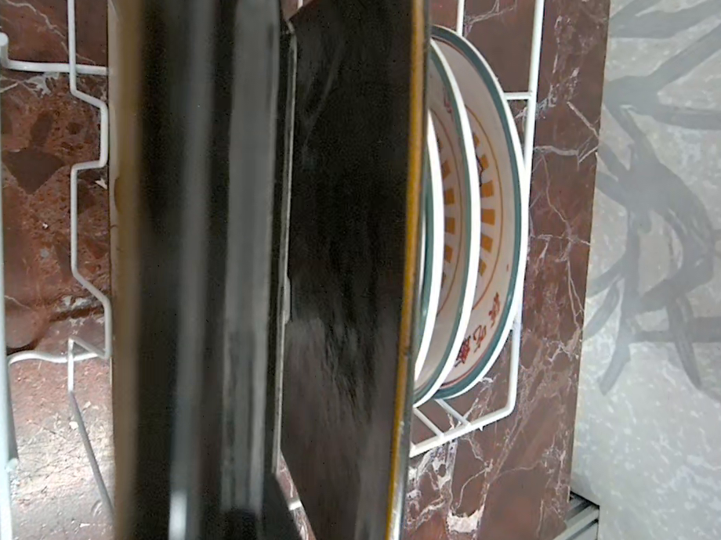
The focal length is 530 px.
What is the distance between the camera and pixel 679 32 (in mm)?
713

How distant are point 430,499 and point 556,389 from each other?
0.231 metres

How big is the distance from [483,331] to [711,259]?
57.6 cm

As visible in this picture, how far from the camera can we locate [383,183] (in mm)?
157

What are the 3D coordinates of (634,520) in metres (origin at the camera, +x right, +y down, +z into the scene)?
(0.325, 0.290, 0.836)

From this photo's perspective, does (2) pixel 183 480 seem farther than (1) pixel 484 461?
No

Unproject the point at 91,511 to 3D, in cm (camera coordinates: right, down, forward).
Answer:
(-16.9, 14.3, 31.8)

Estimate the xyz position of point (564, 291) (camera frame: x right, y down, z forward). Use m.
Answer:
(0.221, 0.017, 0.706)

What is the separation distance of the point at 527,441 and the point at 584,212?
25.6 centimetres

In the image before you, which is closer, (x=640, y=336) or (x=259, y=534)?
(x=259, y=534)

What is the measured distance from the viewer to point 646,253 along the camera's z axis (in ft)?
2.542

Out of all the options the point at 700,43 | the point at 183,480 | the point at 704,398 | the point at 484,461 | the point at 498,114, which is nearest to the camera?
the point at 183,480

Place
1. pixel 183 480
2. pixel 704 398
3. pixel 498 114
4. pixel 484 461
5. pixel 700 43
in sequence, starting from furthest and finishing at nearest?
pixel 704 398 > pixel 700 43 > pixel 484 461 > pixel 498 114 > pixel 183 480

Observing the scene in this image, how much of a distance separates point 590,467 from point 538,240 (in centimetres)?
36.8

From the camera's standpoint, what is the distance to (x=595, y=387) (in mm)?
841

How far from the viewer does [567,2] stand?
24.16 inches

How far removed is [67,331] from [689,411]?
73.6 centimetres

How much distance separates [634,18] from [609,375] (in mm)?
427

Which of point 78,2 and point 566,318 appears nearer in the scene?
point 78,2

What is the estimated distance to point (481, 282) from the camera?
0.836 feet

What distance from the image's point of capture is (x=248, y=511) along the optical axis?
6.8 centimetres

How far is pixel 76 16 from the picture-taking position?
9.96 inches

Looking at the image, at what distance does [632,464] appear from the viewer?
0.826 meters
